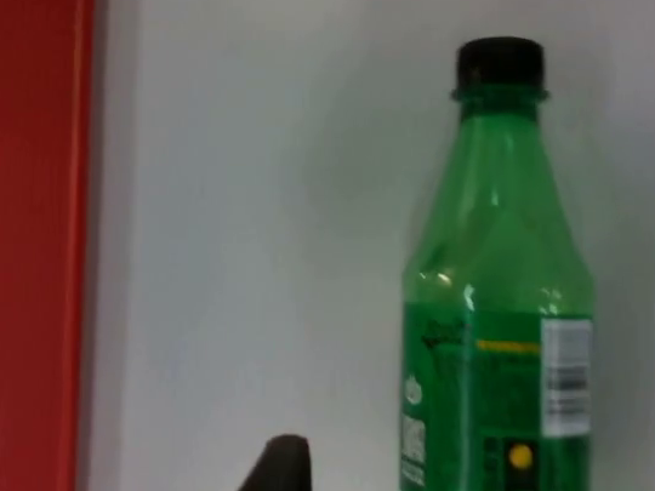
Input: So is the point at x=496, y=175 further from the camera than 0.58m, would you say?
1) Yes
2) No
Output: 2) No
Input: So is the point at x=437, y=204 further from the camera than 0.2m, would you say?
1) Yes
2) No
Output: 1) Yes
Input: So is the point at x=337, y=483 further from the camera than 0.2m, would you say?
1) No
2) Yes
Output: 2) Yes
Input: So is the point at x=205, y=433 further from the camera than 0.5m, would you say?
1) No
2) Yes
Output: 1) No
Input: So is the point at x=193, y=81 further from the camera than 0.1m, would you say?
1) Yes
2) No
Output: 1) Yes
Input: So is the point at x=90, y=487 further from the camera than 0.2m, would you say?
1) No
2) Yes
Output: 2) Yes
